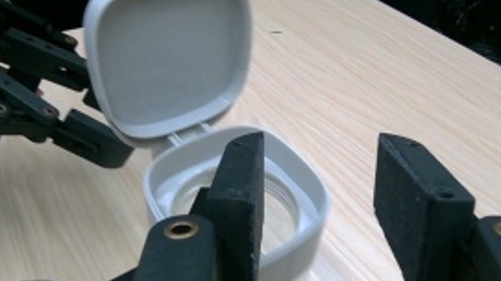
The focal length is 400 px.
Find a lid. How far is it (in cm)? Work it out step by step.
Position in the image: (167, 15)
Opposite edges: (87, 66), (250, 42)
Size in pixels = sqrt((250 - 87)**2 + (66 - 42)**2) = 165 px
Physical size ~ 7.5 cm
Depth = focal length * physical size / size in pixels = 400 * 7.5 / 165 = 18.2 cm
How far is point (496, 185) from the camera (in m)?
0.351
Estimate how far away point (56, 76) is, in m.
0.239
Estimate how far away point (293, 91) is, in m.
0.416
